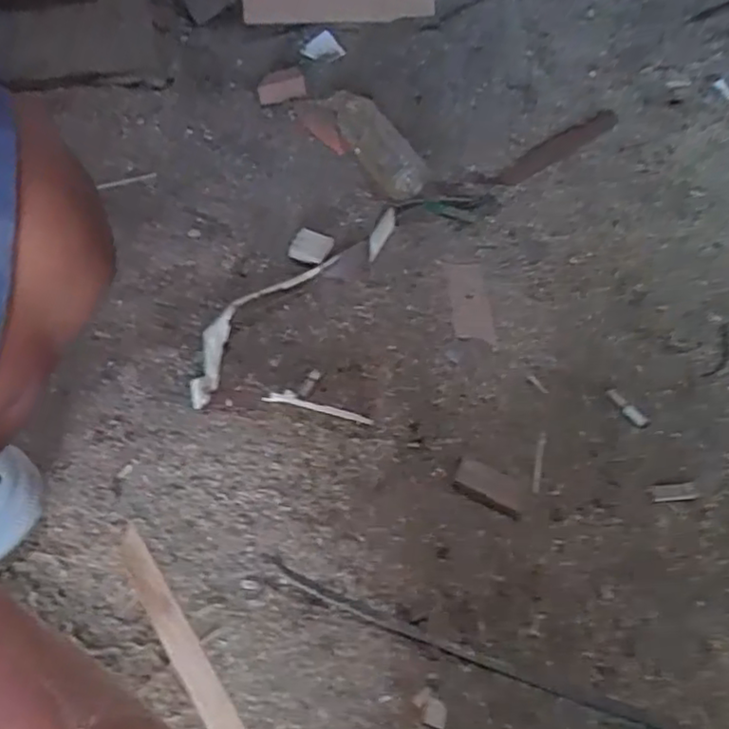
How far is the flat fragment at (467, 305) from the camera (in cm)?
77.1
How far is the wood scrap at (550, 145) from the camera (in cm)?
90.7
